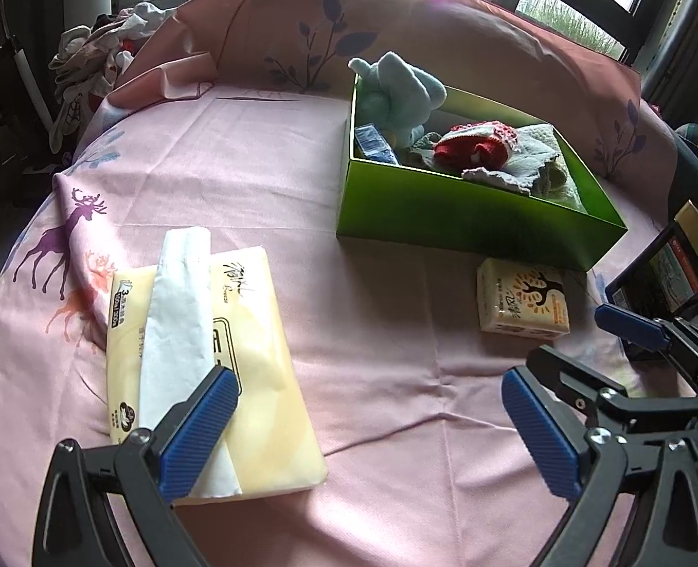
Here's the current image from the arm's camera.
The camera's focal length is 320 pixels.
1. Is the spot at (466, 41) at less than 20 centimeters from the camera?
no
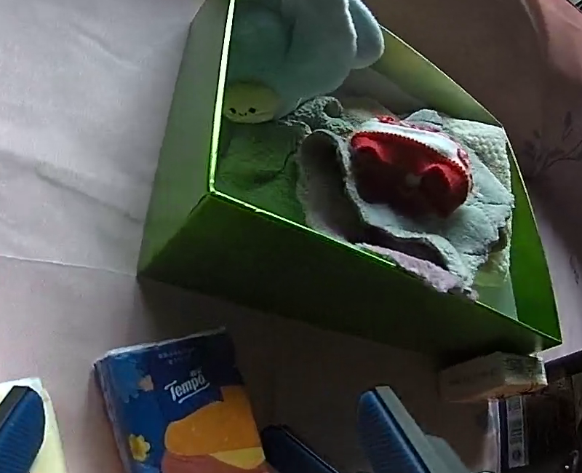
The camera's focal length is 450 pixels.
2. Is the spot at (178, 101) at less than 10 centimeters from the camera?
no
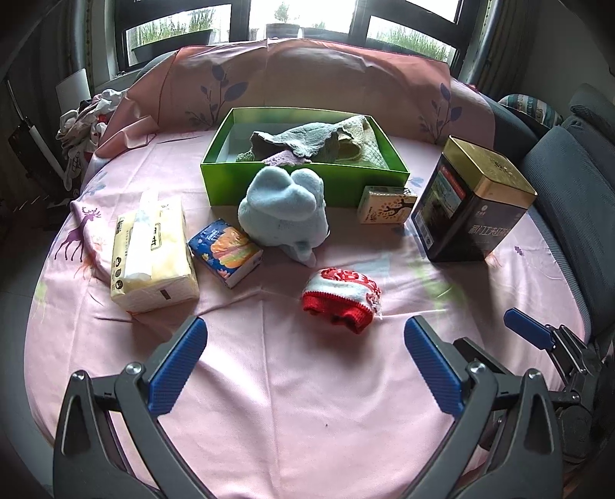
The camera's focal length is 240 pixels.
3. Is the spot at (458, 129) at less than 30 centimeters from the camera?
no
